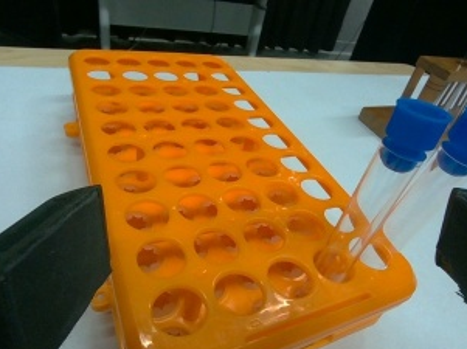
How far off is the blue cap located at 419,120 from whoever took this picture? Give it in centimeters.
about 9.5 centimeters

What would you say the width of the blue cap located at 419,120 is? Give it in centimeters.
about 1.5 centimeters

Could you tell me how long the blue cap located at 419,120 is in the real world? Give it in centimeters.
about 2.2 centimeters

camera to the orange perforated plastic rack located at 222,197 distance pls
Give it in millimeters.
about 160 millimeters

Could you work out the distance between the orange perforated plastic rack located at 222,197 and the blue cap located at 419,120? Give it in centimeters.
about 9.1 centimeters

